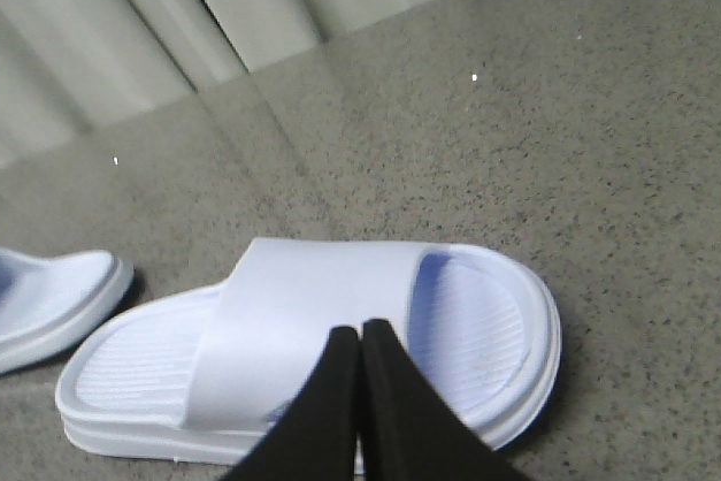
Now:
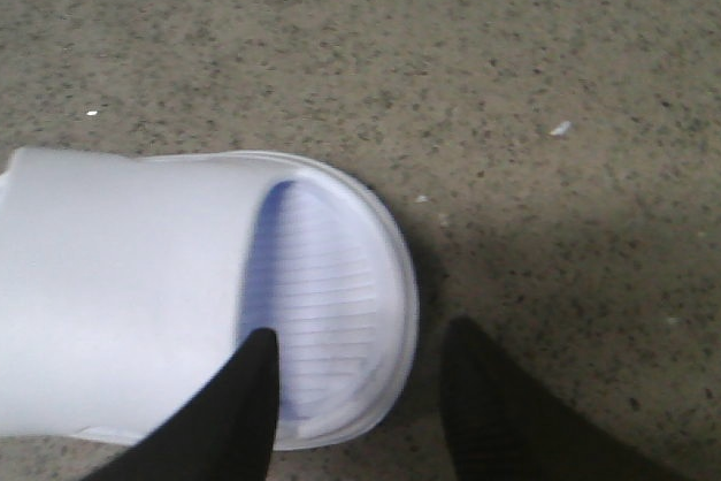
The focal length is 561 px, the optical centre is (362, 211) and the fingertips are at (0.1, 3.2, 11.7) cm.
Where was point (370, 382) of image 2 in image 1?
[520, 372]
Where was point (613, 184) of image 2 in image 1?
out of view
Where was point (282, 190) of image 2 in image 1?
[439, 267]
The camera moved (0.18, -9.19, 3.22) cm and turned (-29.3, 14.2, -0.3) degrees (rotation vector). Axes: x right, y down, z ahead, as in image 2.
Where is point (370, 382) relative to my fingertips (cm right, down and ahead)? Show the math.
In image 1: (520, 372)
Lens distortion: small
Corrected for the turn = (520, 372) rotated by (29.3, -14.2, 0.3) degrees = (373, 77)
Disparity in y = 77 - 382 = -305 px
Pixels from centre = 77 - 211 = -134 px
Depth = (focal length * move down - pixels from centre * move ahead) / disparity = (561 * (-9.19) - (-134) * 3.22) / (-305) = (-5155.59 - (-431.48)) / (-305) = -4724.11 / (-305) = 15.5 cm
Right of the camera = (x - centre x) * depth / focal length = (370 - 362) * 15.5 / 561 = 0.2 cm
Down from the camera = (y - centre y) * depth / focal length = (382 - 211) * 15.5 / 561 = 4.7 cm
From the fingertips = (right, down, depth) - fingertips = (0.2, 4.7, 15.5) - (0.1, 3.2, 11.7) = (0.1, 1.5, 3.8) cm
Would closing now pinch that exact spot? no
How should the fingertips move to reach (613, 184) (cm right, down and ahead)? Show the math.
In image 1: out of view, so can't triangulate
Estimated depth ~ 19.1 cm
Right of the camera = (x - centre x) * depth / focal length = (613 - 362) * 19.1 / 561 = 8.5 cm
Down from the camera = (y - centre y) * depth / focal length = (184 - 211) * 19.1 / 561 = -0.9 cm
From the fingertips = (right, down, depth) - fingertips = (8.5, -0.9, 19.1) - (0.1, 3.2, 11.7) = (8.4, -4.1, 7.4) cm
Would closing now pinch that exact spot? no
